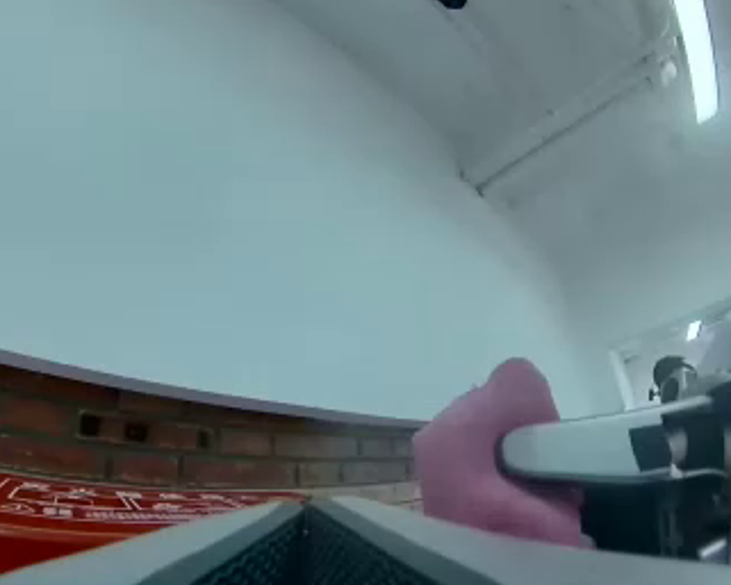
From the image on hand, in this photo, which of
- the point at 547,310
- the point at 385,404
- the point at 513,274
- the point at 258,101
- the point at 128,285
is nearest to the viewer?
the point at 128,285

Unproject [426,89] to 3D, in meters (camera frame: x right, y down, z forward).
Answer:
(0.357, -1.103, 1.777)

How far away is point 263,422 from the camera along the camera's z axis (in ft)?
2.03

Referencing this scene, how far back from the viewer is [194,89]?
0.66 meters

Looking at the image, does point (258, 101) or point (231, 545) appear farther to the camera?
point (258, 101)

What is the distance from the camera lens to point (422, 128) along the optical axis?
5.742 feet

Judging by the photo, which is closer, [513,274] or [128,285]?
[128,285]

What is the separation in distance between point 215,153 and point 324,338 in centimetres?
43.0

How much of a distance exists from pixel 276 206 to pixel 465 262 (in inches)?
35.17

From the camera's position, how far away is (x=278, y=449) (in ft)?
2.03

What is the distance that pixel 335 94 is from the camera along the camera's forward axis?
116.5 centimetres

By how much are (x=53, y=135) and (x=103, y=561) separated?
62.9 cm

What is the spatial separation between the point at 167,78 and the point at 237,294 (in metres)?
0.52

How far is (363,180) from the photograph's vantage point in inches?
40.14

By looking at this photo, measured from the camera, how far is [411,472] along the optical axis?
0.87 metres

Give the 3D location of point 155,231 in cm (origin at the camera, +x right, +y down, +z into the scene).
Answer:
(-31.9, -10.2, 46.9)

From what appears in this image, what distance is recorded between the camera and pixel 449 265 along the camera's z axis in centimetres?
124.5
